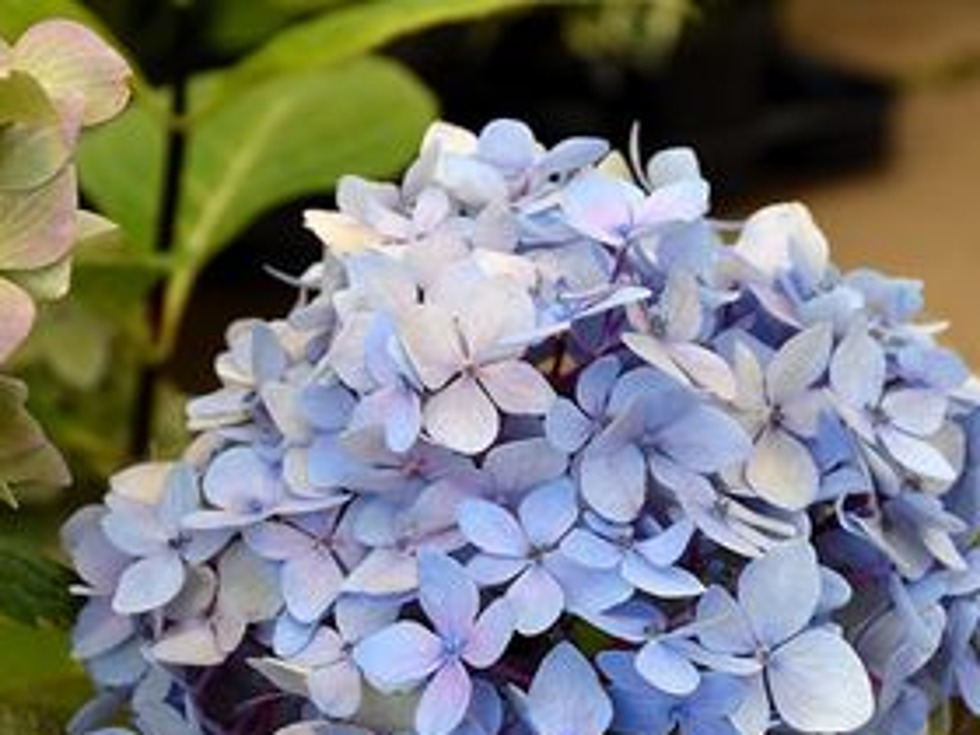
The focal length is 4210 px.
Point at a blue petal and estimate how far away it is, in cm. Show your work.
Pixel: (820, 684)
Edge pixels: (785, 645), (859, 726)
Size in the image = sqrt((859 - 785)**2 + (726 - 645)**2) = 110 px
Actual size ~ 1.8 cm
Depth = focal length * actual size / size in the image = 4210 * 1.8 / 110 = 68.9 cm
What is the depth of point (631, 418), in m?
0.694
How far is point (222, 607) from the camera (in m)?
0.726
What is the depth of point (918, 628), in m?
0.712
